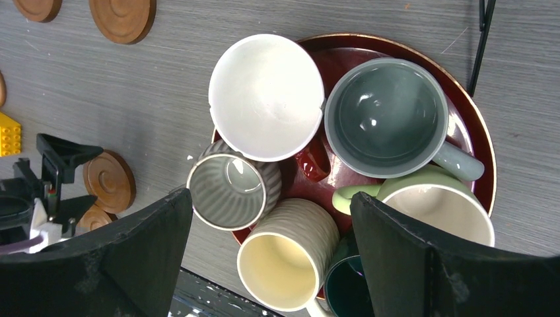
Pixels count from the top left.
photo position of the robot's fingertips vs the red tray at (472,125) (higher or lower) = Lower
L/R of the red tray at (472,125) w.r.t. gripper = Right
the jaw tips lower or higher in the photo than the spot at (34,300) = Higher
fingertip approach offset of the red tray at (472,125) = 10.9 cm
